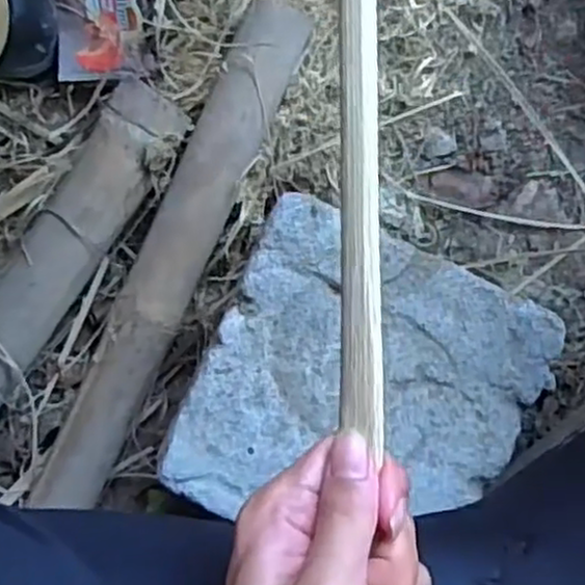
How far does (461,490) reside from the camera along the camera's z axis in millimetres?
462

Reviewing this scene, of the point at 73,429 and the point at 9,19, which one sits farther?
the point at 73,429

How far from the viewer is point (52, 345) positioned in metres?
0.572

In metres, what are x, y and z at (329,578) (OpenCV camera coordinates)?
(0.012, 0.092, 0.248)

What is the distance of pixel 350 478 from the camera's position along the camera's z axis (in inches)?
10.69

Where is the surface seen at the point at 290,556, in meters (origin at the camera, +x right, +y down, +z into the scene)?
(-0.001, 0.090, 0.264)

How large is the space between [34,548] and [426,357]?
24.1 cm

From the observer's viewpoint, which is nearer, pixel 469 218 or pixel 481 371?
pixel 481 371

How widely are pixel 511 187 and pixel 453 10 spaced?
13.1cm

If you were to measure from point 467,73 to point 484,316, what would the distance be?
18.8cm

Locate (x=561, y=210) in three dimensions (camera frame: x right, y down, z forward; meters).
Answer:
(0.195, -0.060, 0.546)

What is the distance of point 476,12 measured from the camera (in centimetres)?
52.3

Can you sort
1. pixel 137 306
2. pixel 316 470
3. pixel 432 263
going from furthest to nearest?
pixel 137 306
pixel 432 263
pixel 316 470

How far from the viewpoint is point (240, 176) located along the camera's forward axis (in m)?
0.522

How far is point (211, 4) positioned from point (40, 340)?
0.267 metres

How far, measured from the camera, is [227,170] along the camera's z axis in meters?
0.518

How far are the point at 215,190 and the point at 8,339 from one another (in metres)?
0.176

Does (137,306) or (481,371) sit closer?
(481,371)

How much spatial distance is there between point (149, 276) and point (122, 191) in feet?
0.200

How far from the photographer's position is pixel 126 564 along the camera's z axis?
32.8 centimetres

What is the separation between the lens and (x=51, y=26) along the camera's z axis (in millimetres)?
525

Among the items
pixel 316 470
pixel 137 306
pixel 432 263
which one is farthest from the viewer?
pixel 137 306

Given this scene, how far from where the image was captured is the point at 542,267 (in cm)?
54.8
